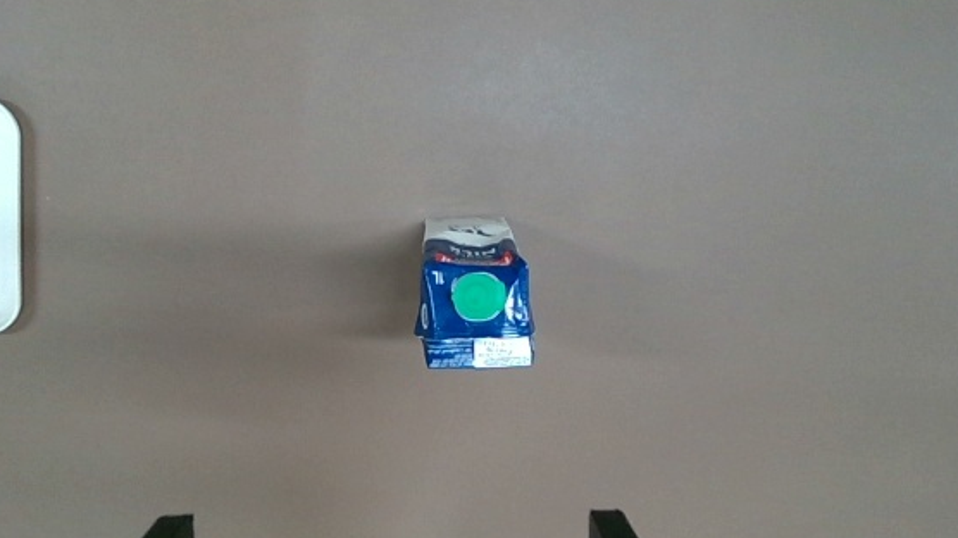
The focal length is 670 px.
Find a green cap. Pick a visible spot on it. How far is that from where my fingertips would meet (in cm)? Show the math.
Where the fingertips would meet: at (392, 523), depth ≈ 16.4 cm
Green cap: at (479, 295), depth ≈ 46.3 cm
Forward = object depth - fingertip depth = 46.3 - 16.4 = 29.9 cm
Right of the fingertips ≈ 4.1 cm
Down from the fingertips ≈ -4.9 cm
Straight-line distance = sqrt(forward^2 + right^2 + down^2) = sqrt(29.9^2 + 4.1^2 + (-4.9)^2) = 30.6 cm
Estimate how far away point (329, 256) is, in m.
0.627
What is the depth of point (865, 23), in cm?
59.9
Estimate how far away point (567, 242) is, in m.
0.630
